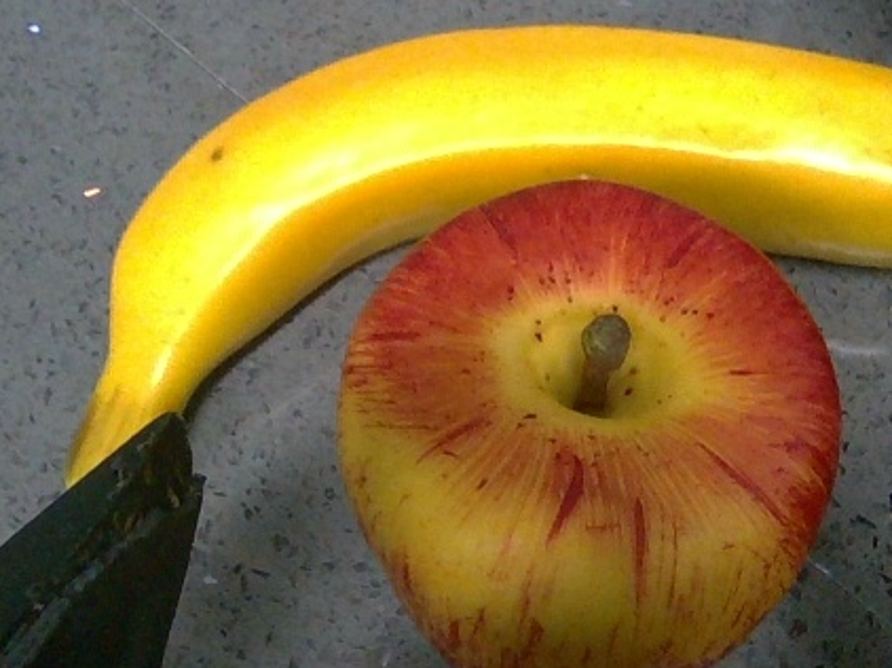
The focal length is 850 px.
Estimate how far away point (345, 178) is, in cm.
16.7
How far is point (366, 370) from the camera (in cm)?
10.8
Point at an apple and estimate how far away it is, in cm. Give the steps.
Position in the image: (588, 406)
Edge pixels: (461, 217), (723, 653)
Apparent span = sqrt((723 - 461)^2 + (653 - 217)^2) = 509 px
True span: about 6.3 cm
Distance from the camera = focal length * true span / apparent span = 850 * 6.3 / 509 = 10.5 cm
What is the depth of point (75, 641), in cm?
7.1
